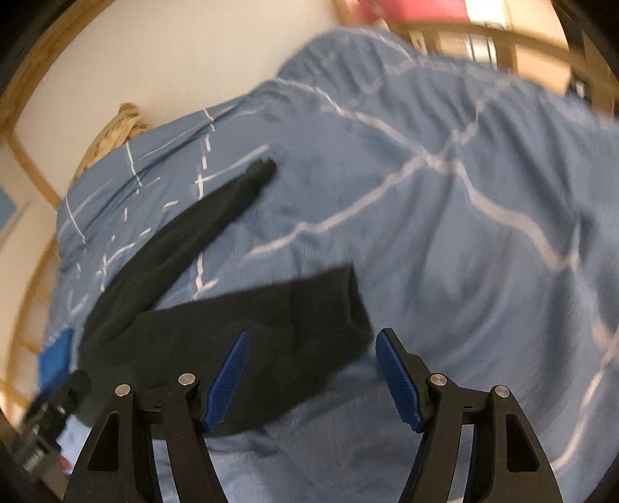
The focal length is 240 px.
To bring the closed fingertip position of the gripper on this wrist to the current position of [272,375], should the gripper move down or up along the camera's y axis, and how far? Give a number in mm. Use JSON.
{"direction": "down", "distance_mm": 39}

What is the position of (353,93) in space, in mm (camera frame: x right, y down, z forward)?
(95, -406, 447)

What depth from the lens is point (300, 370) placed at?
0.148 meters

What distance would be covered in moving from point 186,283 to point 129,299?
11.8 cm

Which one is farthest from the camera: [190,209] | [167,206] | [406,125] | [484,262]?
[167,206]

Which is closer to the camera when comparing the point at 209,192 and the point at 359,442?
the point at 359,442

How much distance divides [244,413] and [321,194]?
0.798 feet

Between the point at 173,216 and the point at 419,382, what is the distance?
477 mm

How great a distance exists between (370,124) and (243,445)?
1.425 feet

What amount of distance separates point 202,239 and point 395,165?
0.268 m

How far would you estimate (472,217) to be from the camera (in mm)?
166

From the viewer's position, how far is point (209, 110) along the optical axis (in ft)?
2.445

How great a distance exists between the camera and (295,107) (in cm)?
48.5

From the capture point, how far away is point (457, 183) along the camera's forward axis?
185 millimetres

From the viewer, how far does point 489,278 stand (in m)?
0.129

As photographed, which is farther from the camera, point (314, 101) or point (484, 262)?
point (314, 101)

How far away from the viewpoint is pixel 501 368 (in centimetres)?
9.6

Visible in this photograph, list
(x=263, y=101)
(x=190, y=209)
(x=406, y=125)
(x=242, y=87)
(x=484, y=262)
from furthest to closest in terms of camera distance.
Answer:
(x=242, y=87), (x=263, y=101), (x=190, y=209), (x=406, y=125), (x=484, y=262)

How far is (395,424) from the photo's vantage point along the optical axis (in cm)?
11.2

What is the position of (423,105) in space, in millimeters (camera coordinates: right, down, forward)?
(195, -284, 317)

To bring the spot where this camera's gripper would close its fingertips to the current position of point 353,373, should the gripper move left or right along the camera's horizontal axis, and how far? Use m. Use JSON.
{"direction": "right", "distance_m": 0.025}

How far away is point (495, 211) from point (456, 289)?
9.4 centimetres

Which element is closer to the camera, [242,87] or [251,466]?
[251,466]

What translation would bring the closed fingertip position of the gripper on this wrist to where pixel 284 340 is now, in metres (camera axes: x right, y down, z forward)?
(-0.022, 0.018, 0.041)

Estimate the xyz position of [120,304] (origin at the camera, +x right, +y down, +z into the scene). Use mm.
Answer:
(-324, 64, 303)

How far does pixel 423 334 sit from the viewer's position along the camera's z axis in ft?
0.444

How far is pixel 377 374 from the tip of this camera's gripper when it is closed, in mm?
52
